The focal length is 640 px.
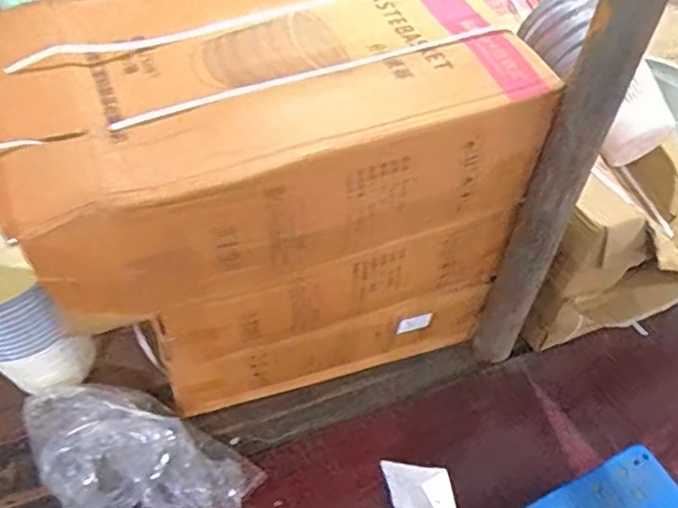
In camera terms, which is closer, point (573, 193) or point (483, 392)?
point (573, 193)

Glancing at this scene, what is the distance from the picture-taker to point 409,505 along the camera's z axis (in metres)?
0.697

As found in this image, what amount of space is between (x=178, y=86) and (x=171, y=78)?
20 mm

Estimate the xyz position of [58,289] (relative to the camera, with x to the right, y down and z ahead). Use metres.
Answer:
(-0.456, 0.061, 1.066)

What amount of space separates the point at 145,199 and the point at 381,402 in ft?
2.897

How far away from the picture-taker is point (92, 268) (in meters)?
1.021

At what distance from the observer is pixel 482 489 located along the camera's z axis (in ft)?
5.251

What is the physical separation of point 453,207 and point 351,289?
0.918ft

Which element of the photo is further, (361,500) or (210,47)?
(361,500)

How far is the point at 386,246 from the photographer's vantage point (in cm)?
125.1

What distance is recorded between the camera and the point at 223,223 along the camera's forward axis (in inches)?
39.44

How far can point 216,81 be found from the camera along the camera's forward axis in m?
1.118

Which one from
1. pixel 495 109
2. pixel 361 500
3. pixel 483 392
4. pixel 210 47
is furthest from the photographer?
pixel 483 392

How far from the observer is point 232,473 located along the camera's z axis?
145.3cm

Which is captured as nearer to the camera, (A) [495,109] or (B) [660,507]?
(A) [495,109]

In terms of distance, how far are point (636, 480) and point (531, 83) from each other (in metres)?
0.877

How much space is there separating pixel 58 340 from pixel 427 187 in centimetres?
90.4

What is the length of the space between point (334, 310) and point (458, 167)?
0.449m

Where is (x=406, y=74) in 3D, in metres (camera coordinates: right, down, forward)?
(0.117, -0.306, 1.092)

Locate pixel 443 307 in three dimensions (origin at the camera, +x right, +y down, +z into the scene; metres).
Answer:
(0.259, 0.132, 1.544)

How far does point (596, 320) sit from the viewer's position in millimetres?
1557

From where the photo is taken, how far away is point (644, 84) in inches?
64.64

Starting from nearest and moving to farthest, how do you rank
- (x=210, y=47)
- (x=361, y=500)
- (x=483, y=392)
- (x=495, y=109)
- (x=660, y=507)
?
(x=495, y=109) → (x=210, y=47) → (x=660, y=507) → (x=361, y=500) → (x=483, y=392)
